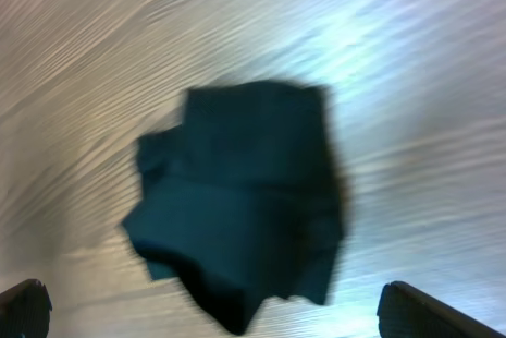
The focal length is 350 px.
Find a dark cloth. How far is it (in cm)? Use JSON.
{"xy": [232, 225], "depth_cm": 27.8}
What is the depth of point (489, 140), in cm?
27.0
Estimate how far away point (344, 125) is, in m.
0.311
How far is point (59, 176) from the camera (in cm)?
46.6
